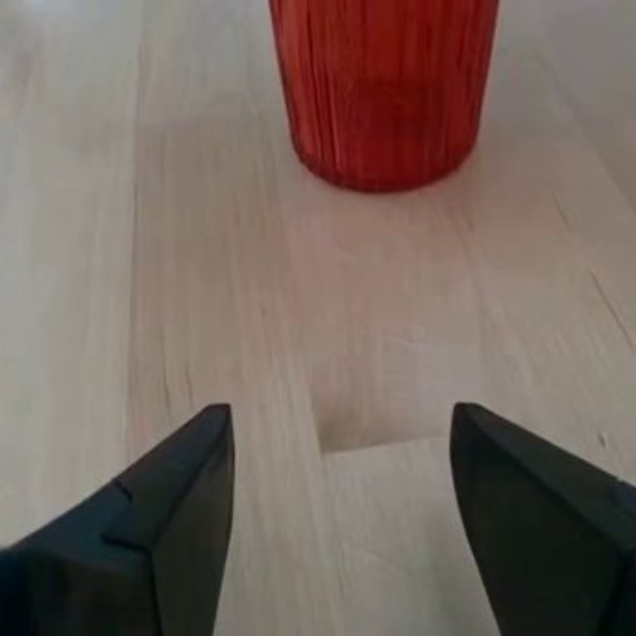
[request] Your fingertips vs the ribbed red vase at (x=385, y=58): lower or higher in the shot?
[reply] In the shot, the fingertips appear lower than the ribbed red vase at (x=385, y=58).
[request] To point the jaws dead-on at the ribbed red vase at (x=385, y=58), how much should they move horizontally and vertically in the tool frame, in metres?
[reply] Move 0.015 metres right and 0.067 metres up.
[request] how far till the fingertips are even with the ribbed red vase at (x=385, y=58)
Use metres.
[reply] 0.066 metres from the fingertips.
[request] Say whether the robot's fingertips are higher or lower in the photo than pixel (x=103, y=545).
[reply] In the photo, the robot's fingertips appear higher than pixel (x=103, y=545).
